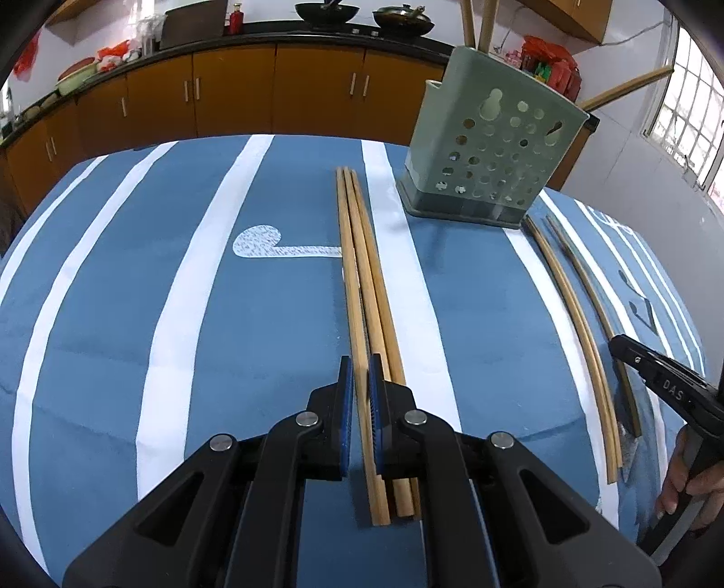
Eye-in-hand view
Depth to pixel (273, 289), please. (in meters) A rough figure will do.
Its depth is about 0.15 meters.
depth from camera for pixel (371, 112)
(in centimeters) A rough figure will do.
110 centimeters from the camera.
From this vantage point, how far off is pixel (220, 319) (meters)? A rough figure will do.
I'd say 0.13 meters.
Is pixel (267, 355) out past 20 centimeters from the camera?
No
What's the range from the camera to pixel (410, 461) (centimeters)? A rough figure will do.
About 7 centimeters.
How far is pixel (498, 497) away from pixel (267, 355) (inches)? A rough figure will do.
It comes to 5 inches.
